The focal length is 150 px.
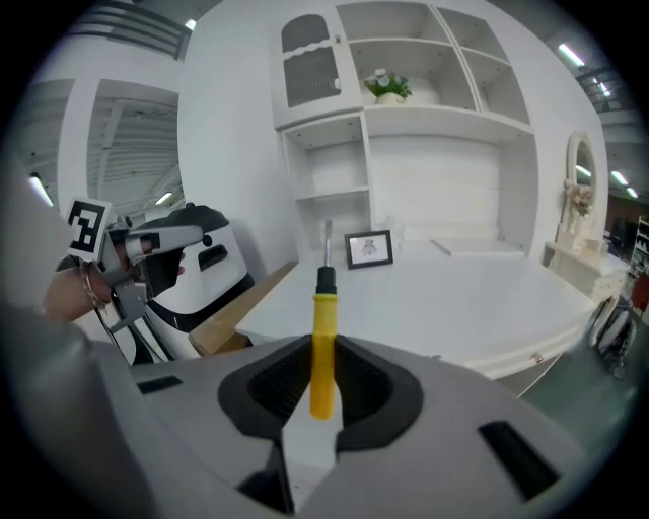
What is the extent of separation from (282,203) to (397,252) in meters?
0.62

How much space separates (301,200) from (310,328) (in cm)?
45.5

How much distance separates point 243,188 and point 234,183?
8.0cm

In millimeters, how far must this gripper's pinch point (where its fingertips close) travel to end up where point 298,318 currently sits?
215

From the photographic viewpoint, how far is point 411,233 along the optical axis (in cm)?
65.9

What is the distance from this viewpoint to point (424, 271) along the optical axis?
1.347 feet

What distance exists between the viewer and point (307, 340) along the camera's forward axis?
0.330ft

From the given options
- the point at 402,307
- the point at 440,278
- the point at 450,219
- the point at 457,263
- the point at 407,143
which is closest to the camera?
the point at 402,307

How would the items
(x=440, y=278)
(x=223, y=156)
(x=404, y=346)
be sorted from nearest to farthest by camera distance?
(x=404, y=346)
(x=440, y=278)
(x=223, y=156)

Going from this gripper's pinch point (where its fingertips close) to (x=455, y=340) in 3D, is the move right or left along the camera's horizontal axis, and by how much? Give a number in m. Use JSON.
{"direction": "right", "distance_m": 0.225}

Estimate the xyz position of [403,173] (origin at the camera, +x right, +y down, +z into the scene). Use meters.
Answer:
(0.345, -0.384, 0.583)

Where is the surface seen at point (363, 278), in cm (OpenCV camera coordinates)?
(10.9, 5.2, 42.7)

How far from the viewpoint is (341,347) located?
3.68 inches

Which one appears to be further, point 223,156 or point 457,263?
point 223,156

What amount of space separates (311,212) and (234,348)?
1.927ft

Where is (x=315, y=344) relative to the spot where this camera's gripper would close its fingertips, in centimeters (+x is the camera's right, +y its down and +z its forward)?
(0.0, 0.8, -0.5)

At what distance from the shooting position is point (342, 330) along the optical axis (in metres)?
0.26

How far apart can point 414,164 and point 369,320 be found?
68.0cm

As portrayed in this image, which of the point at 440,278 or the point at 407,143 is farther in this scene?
the point at 407,143

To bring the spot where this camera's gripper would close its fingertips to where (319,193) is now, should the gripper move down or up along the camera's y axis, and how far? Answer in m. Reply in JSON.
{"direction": "up", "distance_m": 0.275}

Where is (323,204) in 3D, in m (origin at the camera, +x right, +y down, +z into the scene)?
(-0.008, -0.273, 0.719)

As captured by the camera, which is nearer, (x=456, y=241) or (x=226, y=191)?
(x=456, y=241)

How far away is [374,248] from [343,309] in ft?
0.81

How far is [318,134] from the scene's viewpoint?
470mm

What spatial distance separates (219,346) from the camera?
0.33 meters

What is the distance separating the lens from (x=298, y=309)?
1.093 feet

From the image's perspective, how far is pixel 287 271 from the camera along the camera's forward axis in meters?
0.74
